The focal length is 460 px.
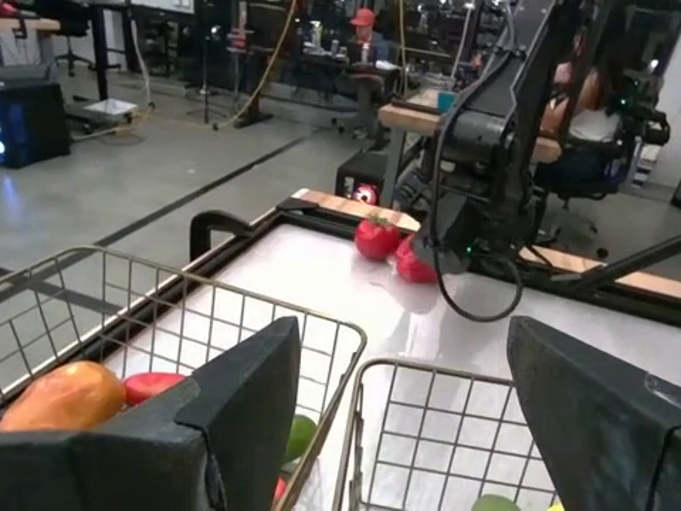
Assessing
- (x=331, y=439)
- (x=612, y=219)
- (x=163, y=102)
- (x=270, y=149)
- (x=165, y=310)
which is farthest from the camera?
(x=163, y=102)

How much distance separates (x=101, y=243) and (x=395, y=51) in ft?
9.825

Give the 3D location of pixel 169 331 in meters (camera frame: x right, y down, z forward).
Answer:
(-0.182, 0.081, 0.498)

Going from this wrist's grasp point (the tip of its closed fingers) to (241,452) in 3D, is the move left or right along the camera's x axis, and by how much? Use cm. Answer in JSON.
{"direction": "left", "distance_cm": 3.0}

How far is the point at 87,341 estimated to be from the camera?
0.475m

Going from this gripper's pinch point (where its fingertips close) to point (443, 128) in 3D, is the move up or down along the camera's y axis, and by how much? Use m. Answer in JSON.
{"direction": "up", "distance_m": 0.146}

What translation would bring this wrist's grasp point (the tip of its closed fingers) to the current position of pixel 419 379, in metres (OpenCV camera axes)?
(0.073, 0.119, 0.402)

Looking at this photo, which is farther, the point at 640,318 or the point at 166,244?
the point at 166,244

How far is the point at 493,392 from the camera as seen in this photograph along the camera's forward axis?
505 millimetres

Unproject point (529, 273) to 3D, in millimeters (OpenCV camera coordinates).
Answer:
(309, 29, 733)

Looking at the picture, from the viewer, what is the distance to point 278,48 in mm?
4248

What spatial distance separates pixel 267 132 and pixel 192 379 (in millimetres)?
4885

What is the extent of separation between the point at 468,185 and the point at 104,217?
2.673 m

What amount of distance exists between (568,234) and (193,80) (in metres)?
4.033

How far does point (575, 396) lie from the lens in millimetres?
75

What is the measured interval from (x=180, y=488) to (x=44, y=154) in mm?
3932

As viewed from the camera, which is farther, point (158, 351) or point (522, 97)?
point (158, 351)

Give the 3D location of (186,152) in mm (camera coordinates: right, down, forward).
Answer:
(-1271, -852, 3868)

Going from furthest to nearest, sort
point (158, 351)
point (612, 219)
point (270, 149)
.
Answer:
point (270, 149), point (612, 219), point (158, 351)

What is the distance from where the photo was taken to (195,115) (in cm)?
488.4

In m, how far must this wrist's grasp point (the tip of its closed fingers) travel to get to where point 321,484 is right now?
0.324

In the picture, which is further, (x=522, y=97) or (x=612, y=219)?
(x=612, y=219)

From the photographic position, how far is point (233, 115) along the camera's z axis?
193.39 inches

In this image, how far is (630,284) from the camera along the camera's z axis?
74.5 centimetres

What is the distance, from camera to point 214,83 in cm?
495.0

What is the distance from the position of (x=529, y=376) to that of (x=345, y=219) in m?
0.764

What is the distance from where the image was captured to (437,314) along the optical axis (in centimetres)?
63.5
